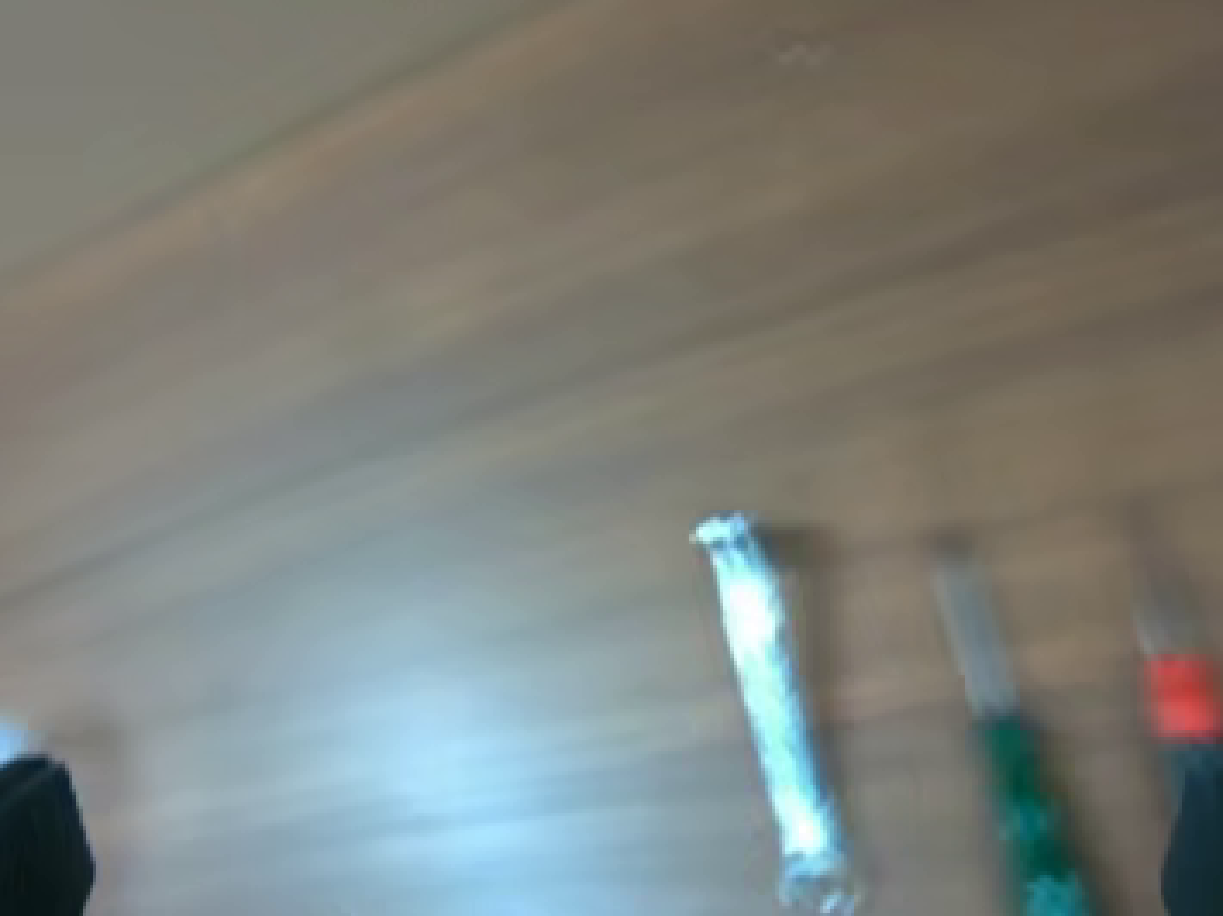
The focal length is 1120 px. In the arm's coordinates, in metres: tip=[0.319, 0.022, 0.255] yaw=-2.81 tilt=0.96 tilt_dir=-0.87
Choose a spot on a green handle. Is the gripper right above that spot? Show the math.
Green handle: at (1052, 893)
Spot straight below the gripper: (1059, 899)
Offset right in the image ≈ -0.002 m
Offset up in the image ≈ 0.002 m
Image right, in the arm's axes = (cos(yaw), sin(yaw)) = (cos(-2.81), sin(-2.81)) = (-0.946, -0.326)
Image up, in the arm's axes = (-sin(yaw), cos(yaw)) = (0.326, -0.946)
Move = offset right × image right + offset up × image up = -0.002 × (-0.946, -0.326) + 0.002 × (0.326, -0.946) = (0.003, -0.001) m
Goal = tip + move = (0.319, 0.022) + (0.003, -0.001) = (0.322, 0.021) m
Distance to move = √(0.003² + (-0.001)²) = 0.003 m
Lined up (within 0.02 m)? 0.003 < 0.02, so yes
